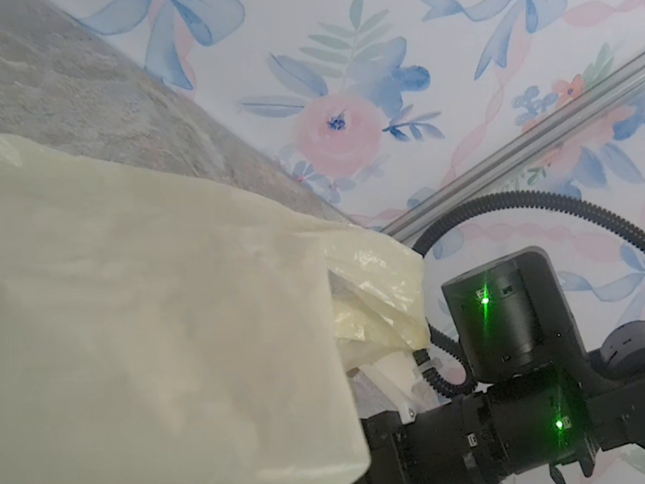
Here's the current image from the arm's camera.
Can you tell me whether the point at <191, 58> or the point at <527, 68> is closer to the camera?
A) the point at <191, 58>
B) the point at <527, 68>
A
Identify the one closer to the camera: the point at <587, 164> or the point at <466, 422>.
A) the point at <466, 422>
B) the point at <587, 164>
A
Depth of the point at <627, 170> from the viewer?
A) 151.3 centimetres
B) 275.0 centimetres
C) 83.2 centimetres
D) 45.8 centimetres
C
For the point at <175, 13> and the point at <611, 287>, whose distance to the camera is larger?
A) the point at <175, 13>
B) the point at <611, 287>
B
